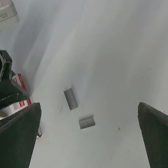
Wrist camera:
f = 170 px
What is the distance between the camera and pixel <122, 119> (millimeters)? ~265 millimeters
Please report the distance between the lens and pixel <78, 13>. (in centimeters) ~32.5 centimeters
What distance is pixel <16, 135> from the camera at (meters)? ~0.103 meters
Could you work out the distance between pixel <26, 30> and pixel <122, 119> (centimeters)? ~26.1 centimeters
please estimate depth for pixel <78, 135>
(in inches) ~11.2 inches
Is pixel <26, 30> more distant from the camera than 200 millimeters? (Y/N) Y
